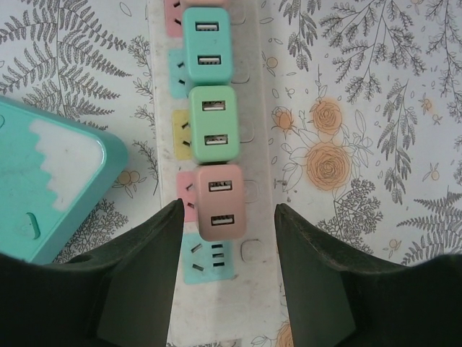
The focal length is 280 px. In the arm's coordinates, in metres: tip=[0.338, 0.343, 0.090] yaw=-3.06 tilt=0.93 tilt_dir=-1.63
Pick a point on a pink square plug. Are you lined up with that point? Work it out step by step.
Pink square plug: at (220, 202)
Where the gripper would land if lowered vertically: (228, 208)
Error right in the image ≈ -0.005 m
Error up in the image ≈ 0.003 m
Image right, in the arm's axes = (cos(yaw), sin(yaw)) = (cos(-3.06), sin(-3.06)) = (-0.997, -0.082)
Image up, in the arm's axes = (-sin(yaw), cos(yaw)) = (0.082, -0.997)
Move = error right × image right + error up × image up = -0.005 × (-0.997, -0.082) + 0.003 × (0.082, -0.997) = (0.005, -0.003) m
Goal = tip + move = (0.338, 0.343) + (0.005, -0.003) = (0.343, 0.340) m
Distance to move = √(0.005² + (-0.003)²) = 0.006 m
Lined up (within 0.02 m)? 0.006 < 0.02, so yes
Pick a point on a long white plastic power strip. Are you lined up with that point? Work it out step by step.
Long white plastic power strip: at (254, 94)
Where the gripper would land if lowered vertically: (228, 208)
Error right in the image ≈ 0.025 m
Error up in the image ≈ 0.076 m
Image right, in the arm's axes = (cos(yaw), sin(yaw)) = (cos(-3.06), sin(-3.06)) = (-0.997, -0.082)
Image up, in the arm's axes = (-sin(yaw), cos(yaw)) = (0.082, -0.997)
Move = error right × image right + error up × image up = 0.025 × (-0.997, -0.082) + 0.076 × (0.082, -0.997) = (-0.019, -0.078) m
Goal = tip + move = (0.338, 0.343) + (-0.019, -0.078) = (0.319, 0.265) m
Distance to move = √((-0.019)² + (-0.078)²) = 0.080 m
Lined up (within 0.02 m)? 0.080 ≥ 0.02, so no
